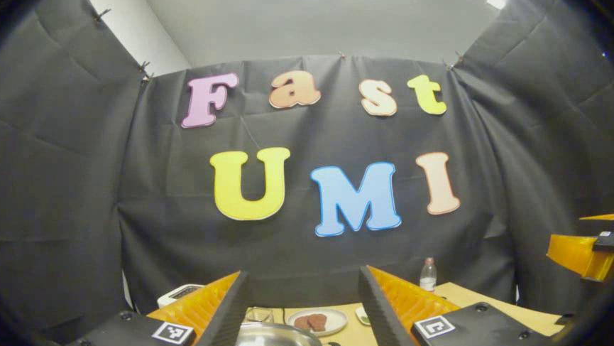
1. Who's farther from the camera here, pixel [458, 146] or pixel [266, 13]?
Pixel [266, 13]
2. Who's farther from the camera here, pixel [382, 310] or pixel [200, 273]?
Pixel [200, 273]
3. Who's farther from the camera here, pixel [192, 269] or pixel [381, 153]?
Pixel [381, 153]
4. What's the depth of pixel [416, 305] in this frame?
Roughly 3.2 inches
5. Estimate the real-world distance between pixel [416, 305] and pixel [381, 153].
Roughly 39.4 inches
